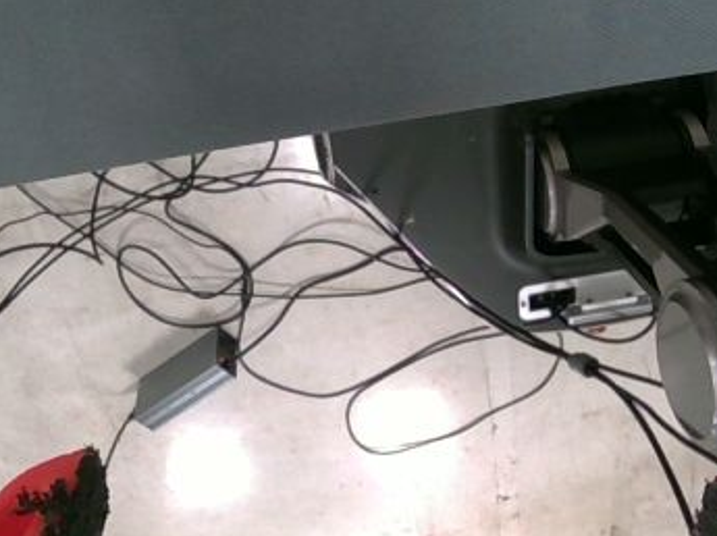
Input: If you stretched a string from pixel (136, 7) straight to pixel (476, 341), how long would it be?
Output: approximately 135.8 cm
Input: From pixel (264, 44), how far is pixel (5, 402)?
Output: approximately 147.8 cm
Input: how far away is pixel (264, 44) from the camera in this shot
Output: approximately 20.6 cm
Input: Depth-wise, which is further back, pixel (5, 402) or pixel (136, 7)?
Output: pixel (5, 402)
Input: Say the depth of pixel (181, 67).
Output: approximately 20.6 cm
Input: Tell me the distance between the camera and pixel (476, 341).
Output: approximately 151.1 cm
Input: What's the depth of pixel (452, 493) in this frame?
Output: approximately 179.9 cm
Input: What is the distance between the camera and pixel (562, 71)?
Output: approximately 21.9 cm
